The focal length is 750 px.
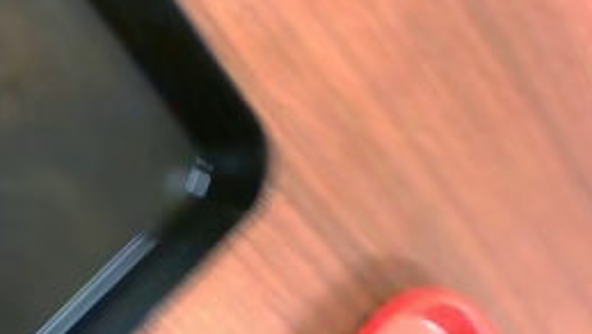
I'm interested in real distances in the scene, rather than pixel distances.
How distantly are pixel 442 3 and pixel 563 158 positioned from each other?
0.382ft

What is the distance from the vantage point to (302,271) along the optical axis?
0.335 metres

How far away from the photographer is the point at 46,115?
263mm

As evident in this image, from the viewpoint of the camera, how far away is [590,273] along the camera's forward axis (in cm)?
45.1

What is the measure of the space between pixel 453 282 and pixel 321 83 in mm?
125

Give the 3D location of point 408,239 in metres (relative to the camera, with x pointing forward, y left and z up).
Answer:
(0.372, -0.051, -0.035)

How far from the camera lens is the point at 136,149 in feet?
0.931

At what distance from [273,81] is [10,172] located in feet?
0.401

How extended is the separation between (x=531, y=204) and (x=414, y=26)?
120 mm

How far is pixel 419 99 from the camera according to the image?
375 mm

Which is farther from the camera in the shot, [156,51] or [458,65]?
[458,65]

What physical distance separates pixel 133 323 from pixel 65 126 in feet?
0.252

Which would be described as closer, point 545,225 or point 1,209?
point 1,209

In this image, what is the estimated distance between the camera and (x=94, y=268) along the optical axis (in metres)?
0.273

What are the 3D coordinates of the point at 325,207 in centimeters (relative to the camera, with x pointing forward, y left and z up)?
(34.2, -1.2, -1.8)

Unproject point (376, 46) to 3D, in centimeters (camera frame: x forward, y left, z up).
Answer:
(36.0, -3.4, 5.4)

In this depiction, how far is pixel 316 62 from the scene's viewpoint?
0.340 m

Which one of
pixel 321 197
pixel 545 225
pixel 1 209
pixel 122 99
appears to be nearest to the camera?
pixel 1 209

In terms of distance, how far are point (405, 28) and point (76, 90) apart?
168 millimetres

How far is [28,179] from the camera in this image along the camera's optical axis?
0.258 m

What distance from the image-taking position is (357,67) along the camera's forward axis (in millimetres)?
354

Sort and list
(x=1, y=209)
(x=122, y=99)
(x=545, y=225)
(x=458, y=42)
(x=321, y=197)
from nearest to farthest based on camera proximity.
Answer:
1. (x=1, y=209)
2. (x=122, y=99)
3. (x=321, y=197)
4. (x=458, y=42)
5. (x=545, y=225)

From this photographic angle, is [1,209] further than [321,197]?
No
